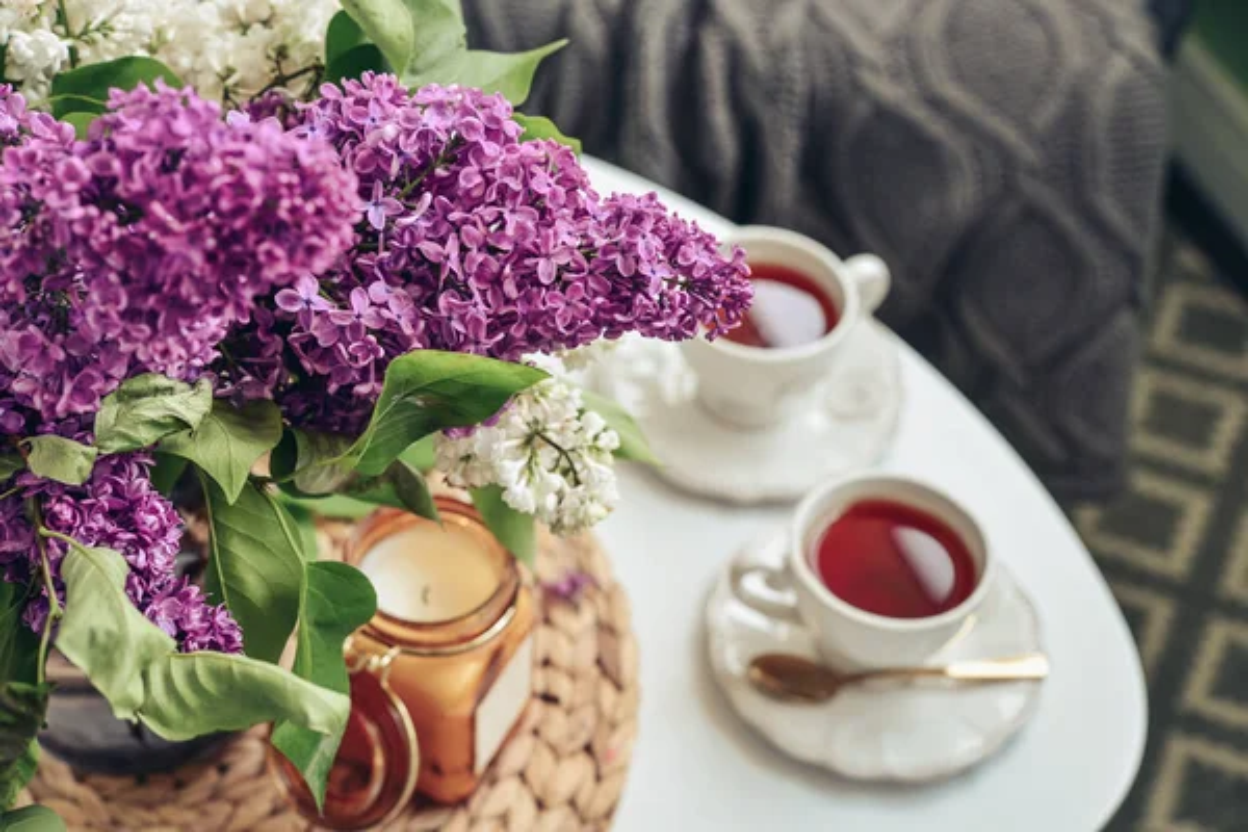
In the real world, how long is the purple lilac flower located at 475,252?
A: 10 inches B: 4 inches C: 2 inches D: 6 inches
D: 6 inches
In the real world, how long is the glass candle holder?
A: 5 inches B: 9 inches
A: 5 inches
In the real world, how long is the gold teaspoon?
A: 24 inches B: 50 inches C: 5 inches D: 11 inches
C: 5 inches
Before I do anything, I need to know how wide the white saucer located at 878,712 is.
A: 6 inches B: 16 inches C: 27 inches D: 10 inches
A: 6 inches
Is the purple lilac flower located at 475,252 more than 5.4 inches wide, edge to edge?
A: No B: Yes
A: No
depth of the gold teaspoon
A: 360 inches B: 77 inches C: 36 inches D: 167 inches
C: 36 inches
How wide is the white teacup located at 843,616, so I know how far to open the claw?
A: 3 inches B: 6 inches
A: 3 inches
